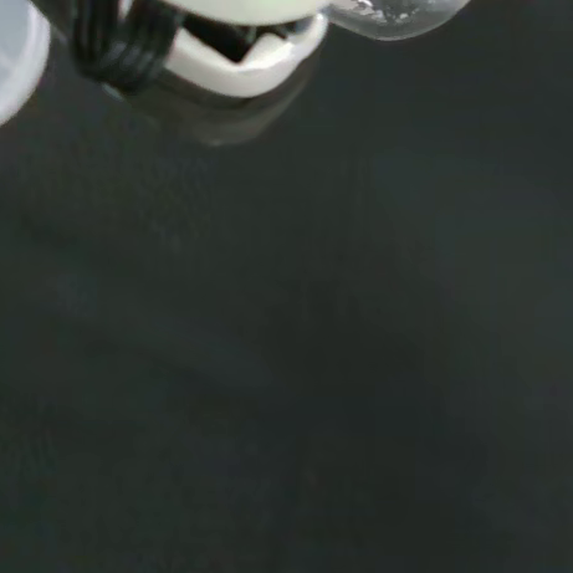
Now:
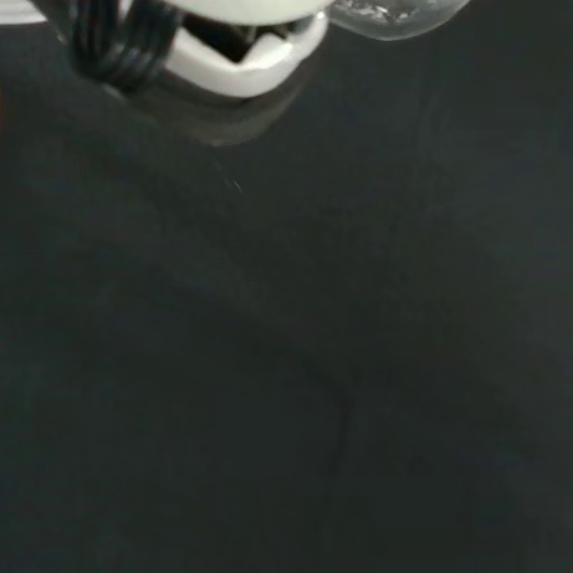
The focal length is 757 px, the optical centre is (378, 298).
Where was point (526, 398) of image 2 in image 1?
[482, 416]
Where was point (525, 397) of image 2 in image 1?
[481, 415]
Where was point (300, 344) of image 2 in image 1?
[251, 386]
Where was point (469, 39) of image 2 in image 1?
[403, 75]
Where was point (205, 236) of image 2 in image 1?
[150, 292]
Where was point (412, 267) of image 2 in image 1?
[359, 301]
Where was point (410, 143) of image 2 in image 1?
[350, 181]
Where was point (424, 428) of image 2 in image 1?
[381, 455]
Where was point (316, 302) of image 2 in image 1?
[265, 344]
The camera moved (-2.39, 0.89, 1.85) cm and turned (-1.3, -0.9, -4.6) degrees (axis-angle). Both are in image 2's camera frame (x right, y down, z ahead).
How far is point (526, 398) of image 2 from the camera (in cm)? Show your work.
In image 1: (482, 416)
Lens distortion: small
With the camera's turn undone = (482, 416) rotated by (1.3, 0.9, 4.6) degrees = (485, 407)
Parallax in x = 485 - 526 = -41 px
Pixels from centre = 485 - 378 = 107 px
Depth = (focal length · move right - pixels from centre · move ahead) / parallax = (757 · (-2.39) - 107 · 1.85) / (-41) = (-1809.23 - 197.95) / (-41) = -2007.18 / (-41) = 49.0 cm
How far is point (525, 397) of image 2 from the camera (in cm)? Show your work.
In image 1: (481, 415)
Lens distortion: small
With the camera's turn undone = (481, 415) rotated by (1.3, 0.9, 4.6) degrees = (484, 406)
Parallax in x = 484 - 525 = -41 px
Pixels from centre = 484 - 378 = 106 px
Depth = (focal length · move right - pixels from centre · move ahead) / parallax = (757 · (-2.39) - 106 · 1.85) / (-41) = (-1809.23 - 196.1) / (-41) = -2005.33 / (-41) = 48.9 cm
